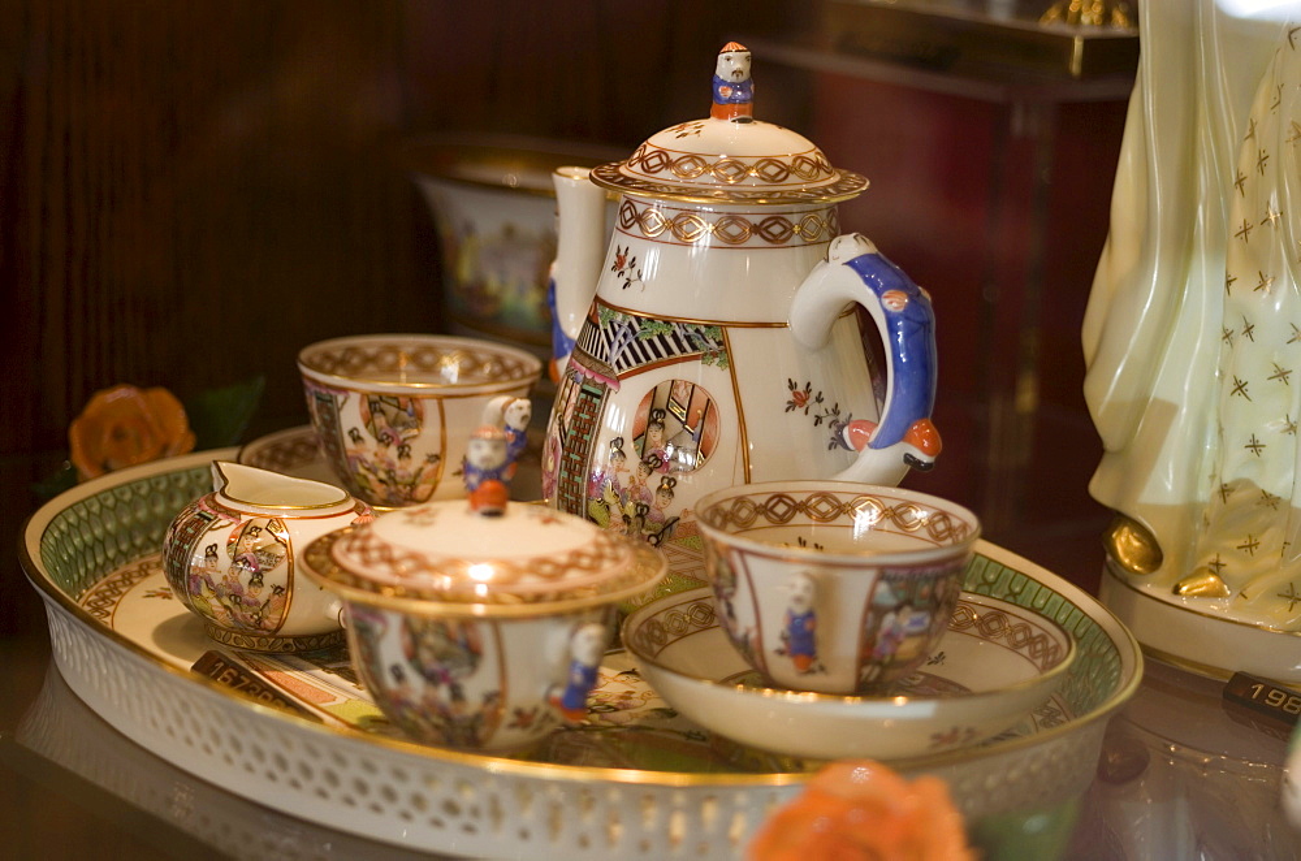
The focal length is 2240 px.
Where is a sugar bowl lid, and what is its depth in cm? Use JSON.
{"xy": [483, 559], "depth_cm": 67.7}
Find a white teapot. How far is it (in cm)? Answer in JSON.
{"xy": [726, 328], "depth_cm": 78.9}
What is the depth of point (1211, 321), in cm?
83.8
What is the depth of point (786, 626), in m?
0.700
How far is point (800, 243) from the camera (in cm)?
79.9
